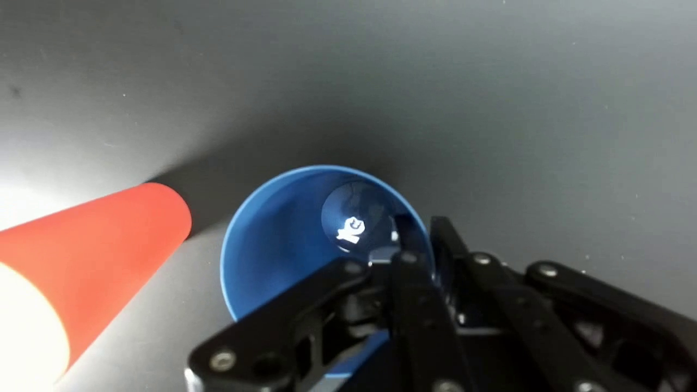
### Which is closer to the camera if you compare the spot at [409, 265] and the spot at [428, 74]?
The spot at [409, 265].

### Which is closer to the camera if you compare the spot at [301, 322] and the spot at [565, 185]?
The spot at [301, 322].

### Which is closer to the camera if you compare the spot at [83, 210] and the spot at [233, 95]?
The spot at [83, 210].

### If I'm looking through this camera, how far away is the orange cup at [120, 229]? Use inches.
Approximately 10.0 in.

